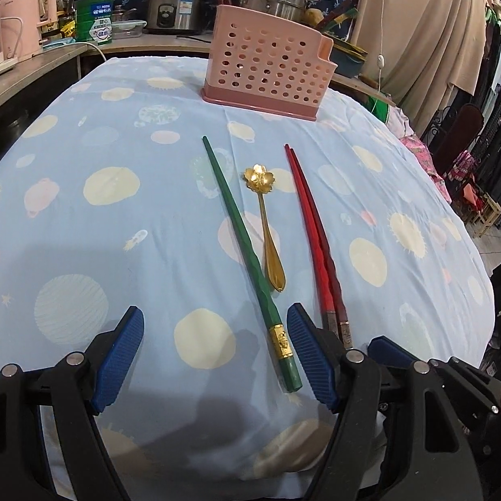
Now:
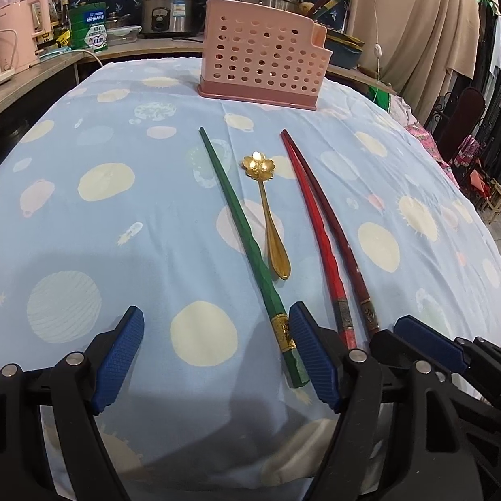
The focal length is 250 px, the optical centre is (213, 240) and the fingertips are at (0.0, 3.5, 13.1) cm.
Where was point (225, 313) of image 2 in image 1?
[224, 321]
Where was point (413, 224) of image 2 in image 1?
[402, 241]
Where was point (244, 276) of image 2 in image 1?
[243, 286]
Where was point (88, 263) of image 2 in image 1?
[94, 268]
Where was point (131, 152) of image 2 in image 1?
[135, 156]
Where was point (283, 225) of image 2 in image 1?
[280, 238]
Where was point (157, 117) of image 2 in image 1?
[161, 121]
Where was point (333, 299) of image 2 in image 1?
[323, 310]
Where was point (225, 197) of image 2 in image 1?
[227, 208]
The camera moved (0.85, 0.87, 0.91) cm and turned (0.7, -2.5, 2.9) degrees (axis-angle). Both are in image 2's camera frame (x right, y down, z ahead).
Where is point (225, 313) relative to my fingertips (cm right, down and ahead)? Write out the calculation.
In image 1: (224, 321)
Lens distortion: small
Without the rotation = (224, 321) rotated by (-0.7, 2.5, -2.9) degrees = (239, 324)
Shift in x = 239 - 225 = 14 px
Pixels from centre = 239 - 213 = 26 px
Depth = (focal length * move right - pixels from centre * move ahead) / shift = (250 * 0.85 - 26 * 0.91) / 14 = (212.5 - 23.66) / 14 = 188.84 / 14 = 13.5 cm
Right of the camera = (x - centre x) * depth / focal length = (225 - 213) * 13.5 / 250 = 0.6 cm
Down from the camera = (y - centre y) * depth / focal length = (313 - 240) * 13.5 / 250 = 3.9 cm
From the fingertips = (right, down, depth) - fingertips = (0.6, 3.9, 13.5) - (0.0, 3.5, 13.1) = (0.6, 0.4, 0.4) cm
Between the fingers? yes
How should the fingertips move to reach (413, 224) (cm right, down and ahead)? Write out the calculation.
In image 1: (402, 241)
Lens distortion: too large to triangulate
Depth by eye ≈ 18.7 cm
Right of the camera ≈ 19.6 cm
Down from the camera ≈ -1.6 cm
From the fingertips = (right, down, depth) - fingertips = (19.6, -1.6, 18.7) - (0.0, 3.5, 13.1) = (19.6, -5.1, 5.6) cm
Between the fingers? no
